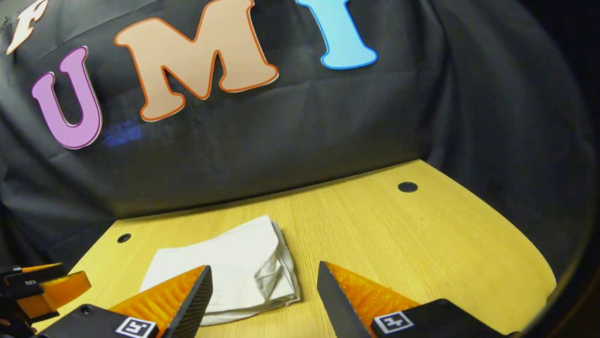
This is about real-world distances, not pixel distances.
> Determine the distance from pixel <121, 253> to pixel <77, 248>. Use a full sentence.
In the real scene, pixel <121, 253> and pixel <77, 248> are separated by 30.3cm, point to point.
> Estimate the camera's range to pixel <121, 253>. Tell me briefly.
The depth of pixel <121, 253> is 44.9cm.
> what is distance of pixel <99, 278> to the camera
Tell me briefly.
Looking through the camera, pixel <99, 278> is about 34.3cm away.
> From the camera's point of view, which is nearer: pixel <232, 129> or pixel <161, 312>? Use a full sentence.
Between pixel <232, 129> and pixel <161, 312>, the one that comes first in depth is pixel <161, 312>.
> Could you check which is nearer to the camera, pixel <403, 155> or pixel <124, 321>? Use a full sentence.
Of pixel <124, 321> and pixel <403, 155>, the one nearer the lens is pixel <124, 321>.
